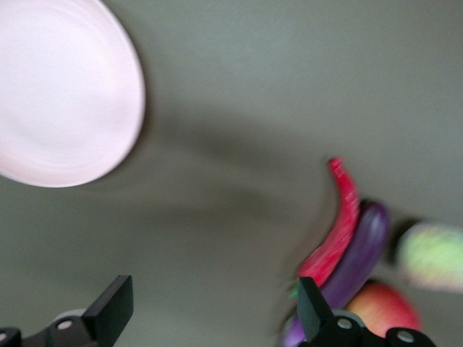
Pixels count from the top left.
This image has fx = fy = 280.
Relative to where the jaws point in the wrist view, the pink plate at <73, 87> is 14.1 centimeters up.
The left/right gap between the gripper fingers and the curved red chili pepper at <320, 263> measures 11.1 centimeters to the right.
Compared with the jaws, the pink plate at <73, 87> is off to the left.
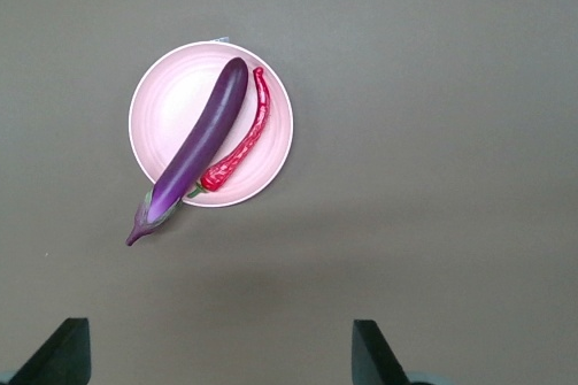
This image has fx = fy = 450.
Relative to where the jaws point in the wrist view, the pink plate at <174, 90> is 11.5 centimeters up.
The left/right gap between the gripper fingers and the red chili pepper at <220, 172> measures 2.7 centimeters to the left.
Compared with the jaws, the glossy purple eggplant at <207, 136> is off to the left.
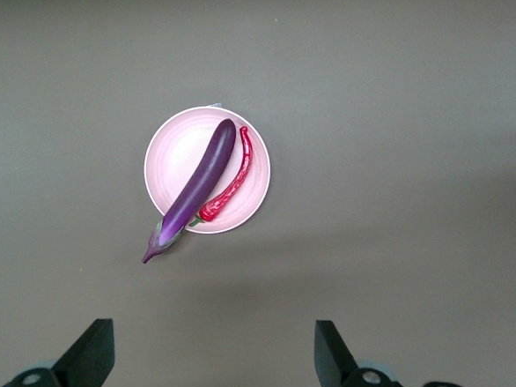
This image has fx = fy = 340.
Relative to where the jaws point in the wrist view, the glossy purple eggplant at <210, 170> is 7.3 centimeters up.
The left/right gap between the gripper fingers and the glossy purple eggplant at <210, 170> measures 3.1 centimeters to the left.
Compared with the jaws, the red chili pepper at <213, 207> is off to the left.
